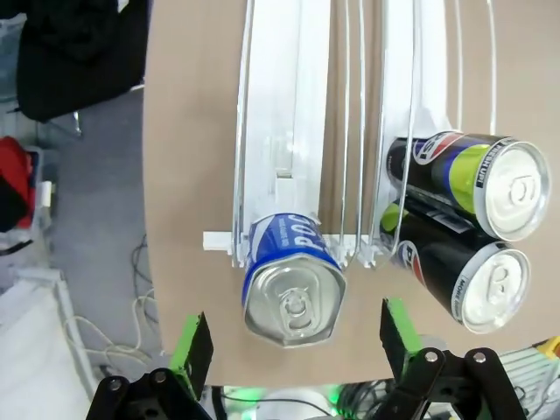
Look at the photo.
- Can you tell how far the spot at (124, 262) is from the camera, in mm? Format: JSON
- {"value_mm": 1211}
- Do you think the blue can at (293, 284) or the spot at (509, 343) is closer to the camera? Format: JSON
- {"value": "blue can at (293, 284)"}
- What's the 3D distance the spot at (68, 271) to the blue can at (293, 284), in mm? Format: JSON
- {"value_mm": 1462}
